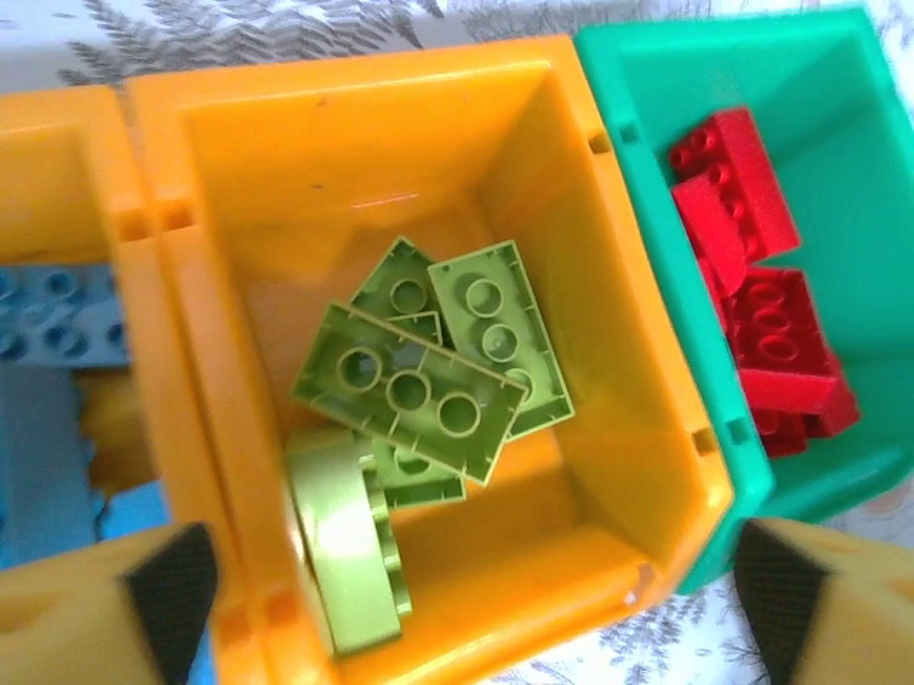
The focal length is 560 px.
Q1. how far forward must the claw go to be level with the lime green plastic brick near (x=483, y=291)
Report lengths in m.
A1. 0.111

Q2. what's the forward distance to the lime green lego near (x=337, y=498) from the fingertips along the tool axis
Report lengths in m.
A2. 0.050

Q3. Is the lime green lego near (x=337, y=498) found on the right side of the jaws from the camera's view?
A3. No

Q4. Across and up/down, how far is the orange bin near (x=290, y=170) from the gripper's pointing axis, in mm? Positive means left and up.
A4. (+53, +46)

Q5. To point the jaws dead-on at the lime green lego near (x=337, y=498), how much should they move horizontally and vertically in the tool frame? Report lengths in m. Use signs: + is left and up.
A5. (+0.036, -0.034)

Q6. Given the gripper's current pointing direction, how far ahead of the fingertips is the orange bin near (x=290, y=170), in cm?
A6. 10.1

